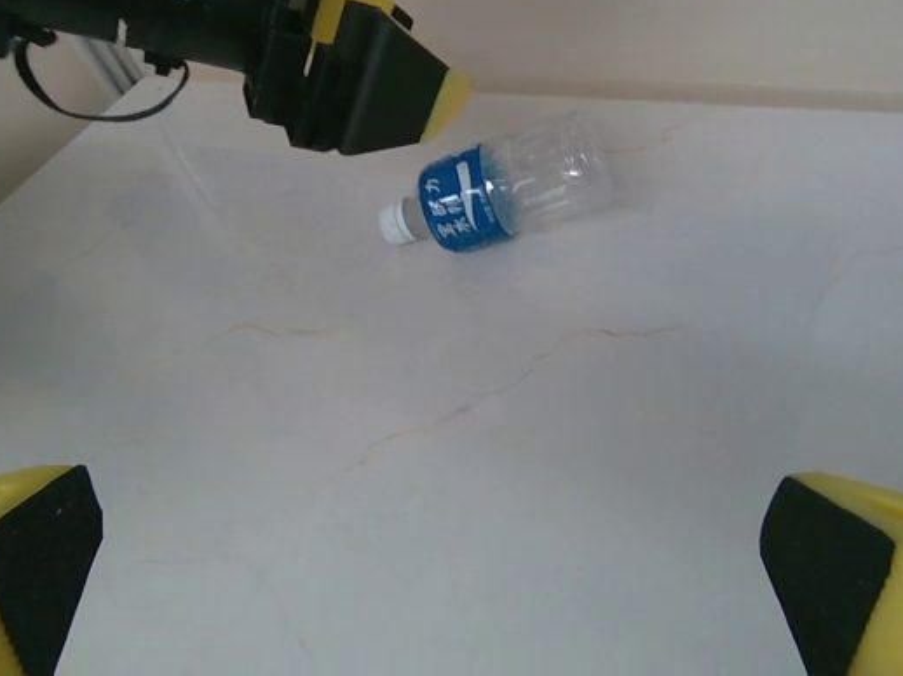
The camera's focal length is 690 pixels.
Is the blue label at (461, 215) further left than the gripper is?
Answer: no
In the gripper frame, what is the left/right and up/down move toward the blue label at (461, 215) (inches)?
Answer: Go 0.9 in right and 4.1 in down.
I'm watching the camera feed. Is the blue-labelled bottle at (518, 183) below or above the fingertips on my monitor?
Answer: In the picture, the blue-labelled bottle at (518, 183) is above the fingertips.
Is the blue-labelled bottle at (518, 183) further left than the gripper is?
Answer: no
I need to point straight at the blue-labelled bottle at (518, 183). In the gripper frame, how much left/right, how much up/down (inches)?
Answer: Go 2.3 in right and 3.3 in down.
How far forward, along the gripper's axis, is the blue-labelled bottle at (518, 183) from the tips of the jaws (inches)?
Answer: 13.8 in forward.
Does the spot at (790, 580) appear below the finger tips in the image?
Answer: Yes.
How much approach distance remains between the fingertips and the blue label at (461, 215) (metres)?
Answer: 0.343 m along the approach axis.
